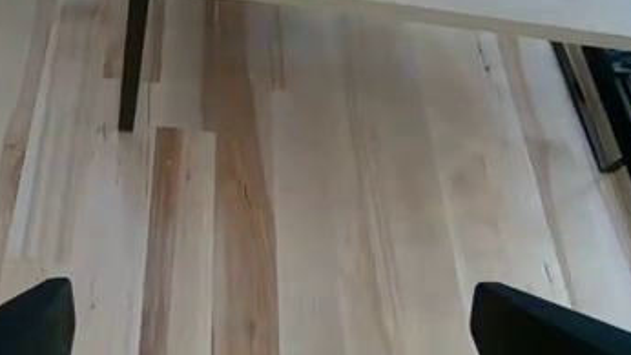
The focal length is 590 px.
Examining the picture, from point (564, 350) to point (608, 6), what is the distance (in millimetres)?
372

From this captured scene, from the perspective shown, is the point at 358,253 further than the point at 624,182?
No

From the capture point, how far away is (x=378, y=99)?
1.674 feet

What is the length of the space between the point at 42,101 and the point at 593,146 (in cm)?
46.2

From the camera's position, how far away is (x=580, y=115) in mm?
573

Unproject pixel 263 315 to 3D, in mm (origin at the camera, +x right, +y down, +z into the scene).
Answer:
(-34, 90, 380)

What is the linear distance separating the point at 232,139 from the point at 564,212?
0.274 m

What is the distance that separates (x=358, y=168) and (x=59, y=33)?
10.08 inches

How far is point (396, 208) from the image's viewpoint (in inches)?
18.00

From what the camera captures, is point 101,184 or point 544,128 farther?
point 544,128

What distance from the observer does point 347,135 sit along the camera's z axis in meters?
0.479

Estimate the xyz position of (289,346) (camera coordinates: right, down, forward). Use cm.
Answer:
(-1.8, 10.8, 37.4)

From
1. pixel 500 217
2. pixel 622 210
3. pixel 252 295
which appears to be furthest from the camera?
pixel 622 210

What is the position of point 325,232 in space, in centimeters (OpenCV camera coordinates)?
(0.6, 3.9, 42.7)

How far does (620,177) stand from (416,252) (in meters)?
0.221

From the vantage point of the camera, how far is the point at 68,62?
43.3 cm

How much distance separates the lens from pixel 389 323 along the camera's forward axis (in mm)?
405

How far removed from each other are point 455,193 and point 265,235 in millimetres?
162

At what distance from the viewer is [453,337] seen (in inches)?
16.34

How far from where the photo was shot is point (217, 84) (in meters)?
0.467

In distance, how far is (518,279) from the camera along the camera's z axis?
458 millimetres

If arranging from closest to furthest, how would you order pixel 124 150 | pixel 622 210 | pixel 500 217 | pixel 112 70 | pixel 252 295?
pixel 252 295, pixel 124 150, pixel 112 70, pixel 500 217, pixel 622 210

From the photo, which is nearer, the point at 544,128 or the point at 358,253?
the point at 358,253
